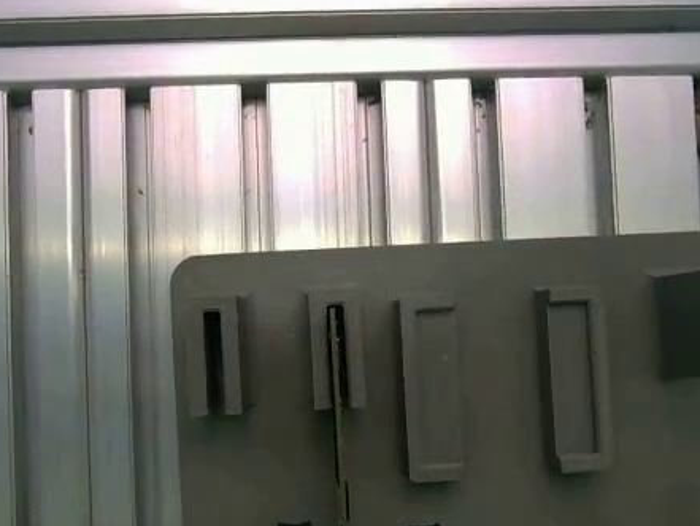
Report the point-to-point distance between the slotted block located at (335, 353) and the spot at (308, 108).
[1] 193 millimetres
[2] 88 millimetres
[2] 88 millimetres
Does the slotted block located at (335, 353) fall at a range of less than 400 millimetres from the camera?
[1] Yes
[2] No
[1] Yes
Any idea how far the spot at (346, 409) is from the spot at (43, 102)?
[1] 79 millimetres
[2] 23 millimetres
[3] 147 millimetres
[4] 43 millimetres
[3] 147 millimetres
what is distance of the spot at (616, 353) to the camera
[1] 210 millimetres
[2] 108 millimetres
[1] 210 millimetres
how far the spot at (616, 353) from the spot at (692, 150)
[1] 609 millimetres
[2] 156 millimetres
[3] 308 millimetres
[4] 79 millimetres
[4] 79 millimetres
